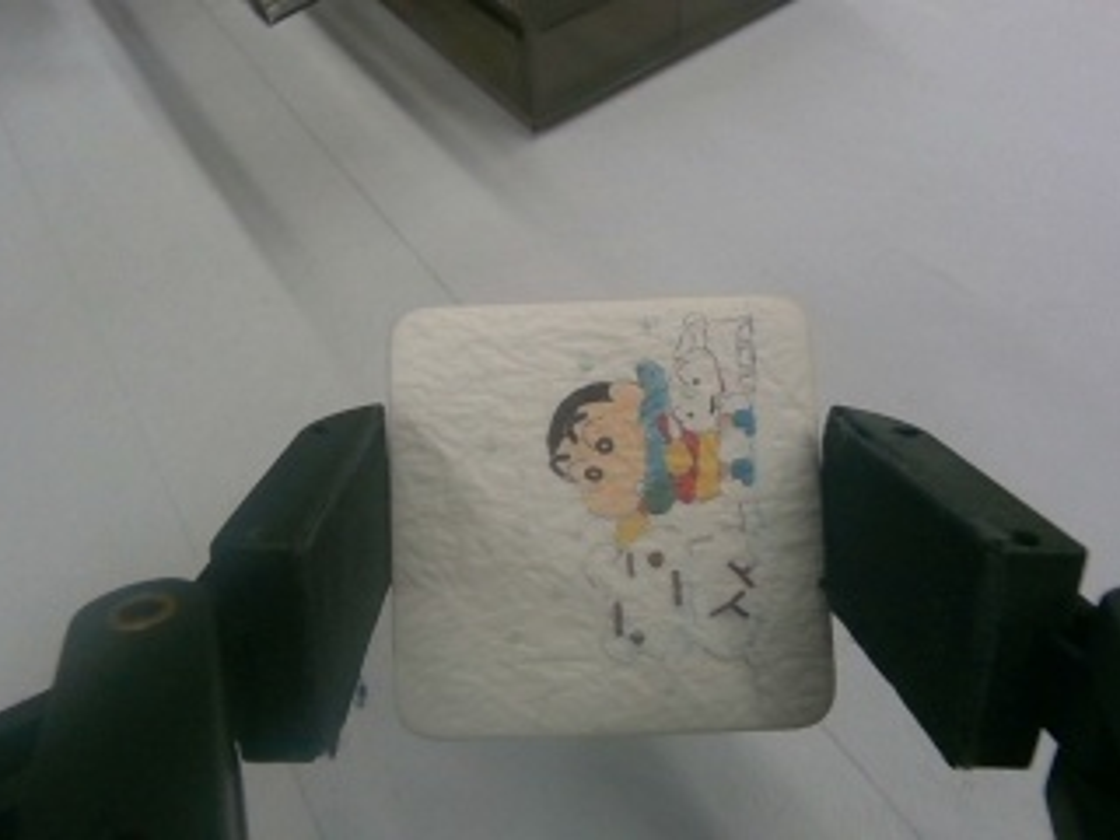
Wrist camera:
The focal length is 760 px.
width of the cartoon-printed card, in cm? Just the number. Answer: 5.1
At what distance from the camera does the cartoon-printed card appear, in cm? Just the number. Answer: 9.1
